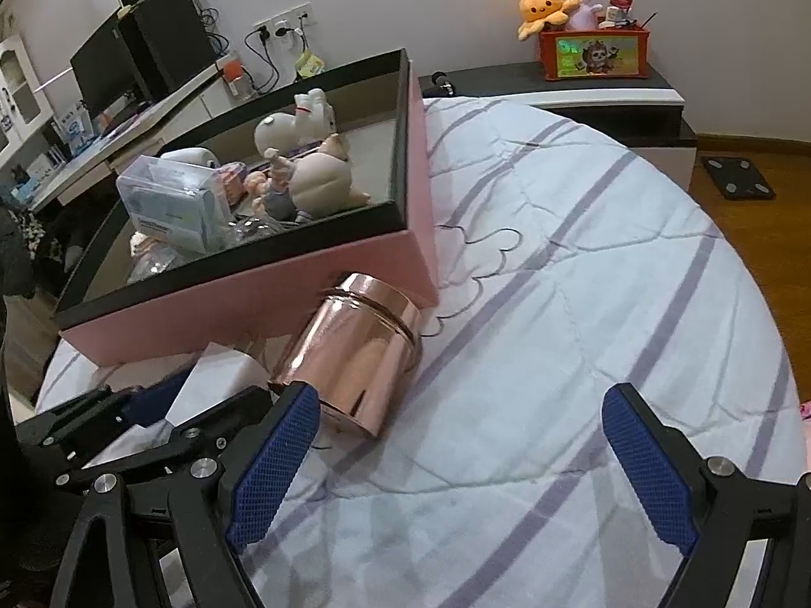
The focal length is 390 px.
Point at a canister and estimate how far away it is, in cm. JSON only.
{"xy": [357, 348], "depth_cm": 13.8}
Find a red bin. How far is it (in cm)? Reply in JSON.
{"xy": [592, 51], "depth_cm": 94.4}
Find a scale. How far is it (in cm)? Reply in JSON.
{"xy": [738, 178], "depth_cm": 117.5}
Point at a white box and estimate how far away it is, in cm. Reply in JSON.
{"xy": [218, 380], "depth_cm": 15.0}
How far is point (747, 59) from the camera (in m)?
1.005
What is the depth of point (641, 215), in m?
0.189
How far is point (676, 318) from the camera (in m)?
0.147
